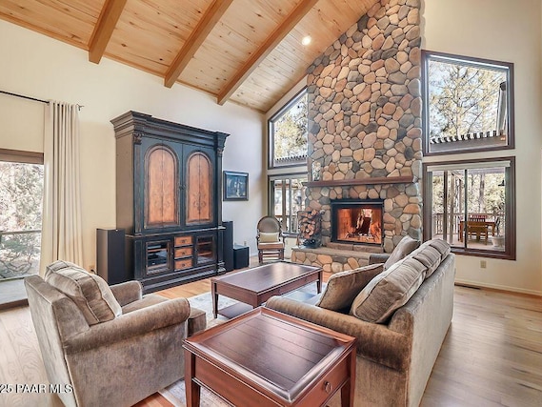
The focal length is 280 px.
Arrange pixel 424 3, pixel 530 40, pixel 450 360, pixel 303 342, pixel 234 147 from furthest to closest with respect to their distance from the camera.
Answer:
pixel 234 147 → pixel 424 3 → pixel 530 40 → pixel 450 360 → pixel 303 342

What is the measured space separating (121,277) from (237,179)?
126 inches

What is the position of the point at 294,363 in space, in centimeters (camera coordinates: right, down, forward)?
(12, 76, 133)

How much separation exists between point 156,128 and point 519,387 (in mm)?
5020

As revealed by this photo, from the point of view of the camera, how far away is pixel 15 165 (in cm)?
398

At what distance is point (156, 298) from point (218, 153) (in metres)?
3.33

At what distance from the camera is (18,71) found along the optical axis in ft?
12.4

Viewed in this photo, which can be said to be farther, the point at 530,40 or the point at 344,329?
the point at 530,40

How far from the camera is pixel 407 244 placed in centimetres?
296

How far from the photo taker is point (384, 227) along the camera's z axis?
4940 mm

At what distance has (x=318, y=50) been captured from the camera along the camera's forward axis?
5710mm

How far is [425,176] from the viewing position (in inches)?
190

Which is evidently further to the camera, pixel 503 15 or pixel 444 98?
pixel 444 98

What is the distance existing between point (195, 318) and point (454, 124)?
5.11 meters

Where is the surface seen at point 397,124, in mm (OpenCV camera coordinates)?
(2219, -1381, 4824)

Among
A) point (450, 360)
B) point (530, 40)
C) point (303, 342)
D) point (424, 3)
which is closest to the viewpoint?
point (303, 342)

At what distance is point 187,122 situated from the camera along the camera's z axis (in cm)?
557

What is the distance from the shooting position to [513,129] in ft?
13.2

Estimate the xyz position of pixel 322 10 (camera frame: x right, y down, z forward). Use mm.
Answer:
(893, -3319, 4810)

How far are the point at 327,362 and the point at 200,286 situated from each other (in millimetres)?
3659

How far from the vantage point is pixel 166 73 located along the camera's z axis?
5191 millimetres

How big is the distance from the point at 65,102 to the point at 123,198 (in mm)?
1537

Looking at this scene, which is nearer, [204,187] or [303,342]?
[303,342]
